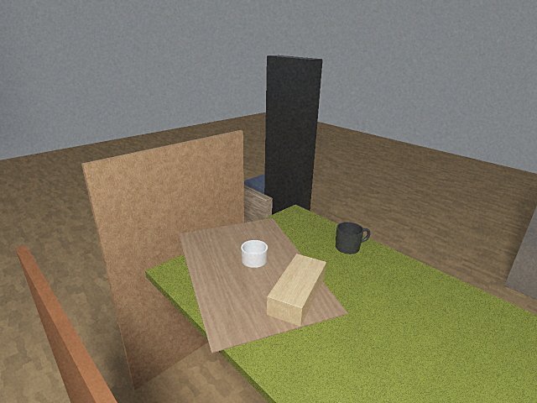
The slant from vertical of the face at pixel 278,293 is 90 degrees.
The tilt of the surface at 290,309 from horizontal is 89 degrees.
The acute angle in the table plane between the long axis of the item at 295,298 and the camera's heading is 24 degrees.
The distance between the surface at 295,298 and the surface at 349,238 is 32.7 cm.
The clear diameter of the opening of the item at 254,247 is 7.0 cm.
